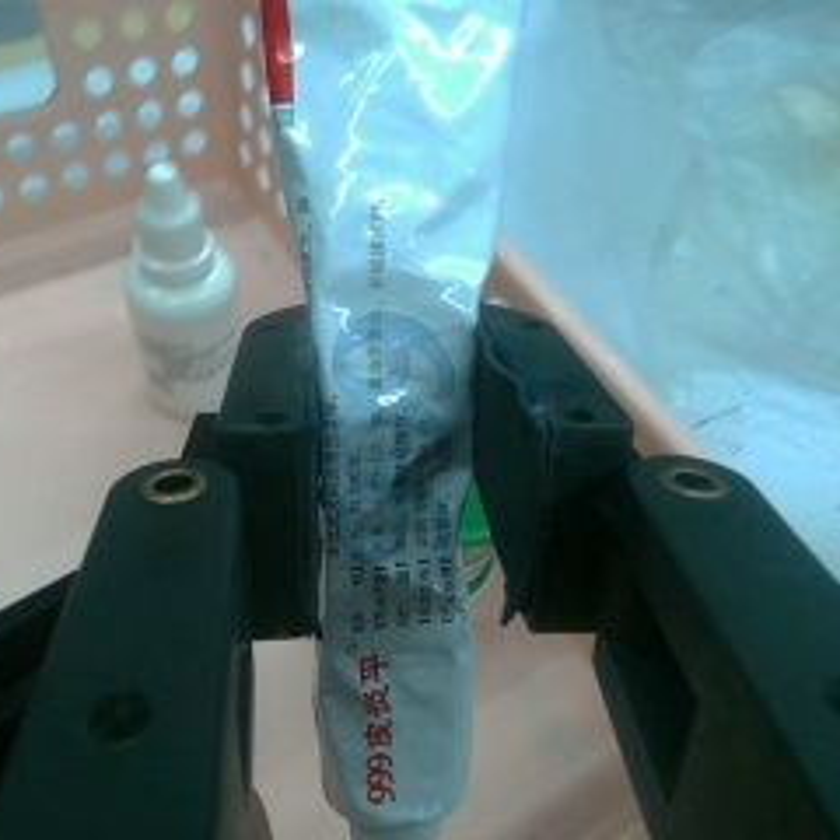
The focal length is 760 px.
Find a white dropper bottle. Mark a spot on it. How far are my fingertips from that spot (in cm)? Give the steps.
Where the fingertips would meet: at (388, 388), depth ≈ 10.8 cm
White dropper bottle: at (180, 271), depth ≈ 19.4 cm
Forward = object depth - fingertip depth = 19.4 - 10.8 = 8.6 cm
Right of the fingertips ≈ -4.9 cm
Down from the fingertips ≈ -3.4 cm
Total distance = sqrt(forward^2 + right^2 + down^2) = sqrt(8.6^2 + (-4.9)^2 + (-3.4)^2) = 10.5 cm
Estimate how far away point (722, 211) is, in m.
0.316
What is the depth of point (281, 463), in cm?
7.9
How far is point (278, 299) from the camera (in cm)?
27.1
